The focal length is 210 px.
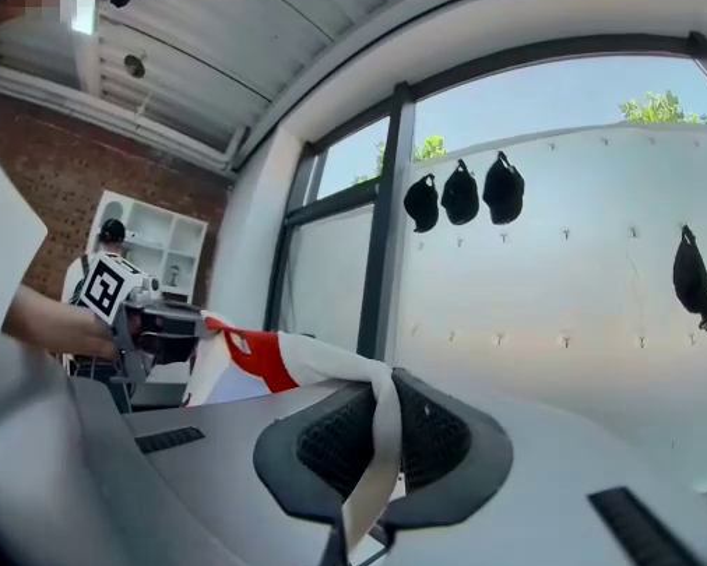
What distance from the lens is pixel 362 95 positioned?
1020 mm

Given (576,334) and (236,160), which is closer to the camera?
(576,334)

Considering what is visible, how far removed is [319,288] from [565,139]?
136.0 cm

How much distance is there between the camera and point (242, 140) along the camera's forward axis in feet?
6.16

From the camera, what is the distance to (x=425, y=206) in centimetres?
79.1

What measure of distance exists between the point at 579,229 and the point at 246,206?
6.047ft

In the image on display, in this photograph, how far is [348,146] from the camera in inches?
51.07

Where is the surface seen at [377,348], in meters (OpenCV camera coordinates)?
(0.087, 0.246, 0.773)

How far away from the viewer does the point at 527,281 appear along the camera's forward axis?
0.54 metres

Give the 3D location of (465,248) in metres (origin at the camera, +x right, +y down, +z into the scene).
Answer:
(0.410, -0.127, 0.698)

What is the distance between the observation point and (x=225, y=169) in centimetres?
198.2

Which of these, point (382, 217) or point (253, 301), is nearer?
point (382, 217)

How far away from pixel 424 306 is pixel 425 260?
18.5 cm

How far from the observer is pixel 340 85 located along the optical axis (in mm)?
970

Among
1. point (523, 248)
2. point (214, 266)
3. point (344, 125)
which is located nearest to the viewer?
point (523, 248)

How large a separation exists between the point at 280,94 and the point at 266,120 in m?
0.24

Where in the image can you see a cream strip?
(377,457)

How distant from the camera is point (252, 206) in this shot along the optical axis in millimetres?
1344
